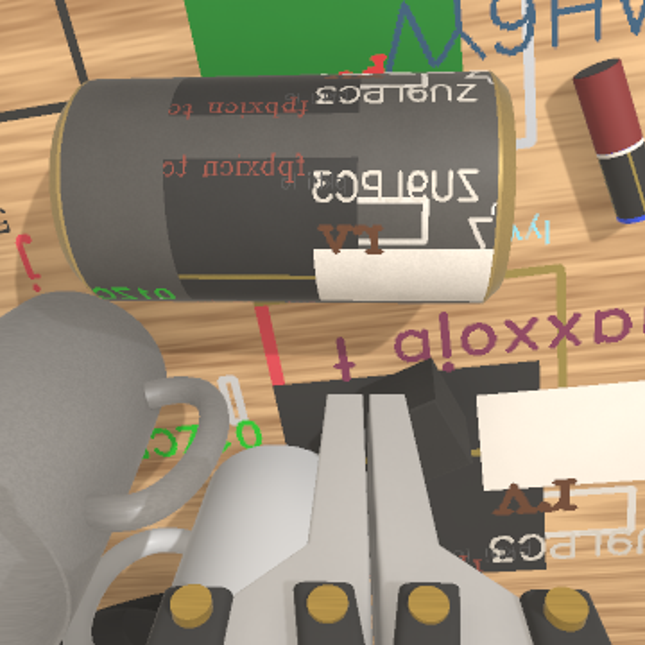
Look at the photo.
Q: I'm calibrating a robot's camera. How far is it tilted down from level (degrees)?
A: 63
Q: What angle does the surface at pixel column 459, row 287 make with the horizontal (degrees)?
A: 37
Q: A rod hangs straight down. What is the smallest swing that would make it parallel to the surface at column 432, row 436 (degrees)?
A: 90
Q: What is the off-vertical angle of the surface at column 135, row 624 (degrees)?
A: 90
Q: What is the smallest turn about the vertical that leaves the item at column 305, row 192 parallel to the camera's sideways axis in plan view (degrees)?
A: 2
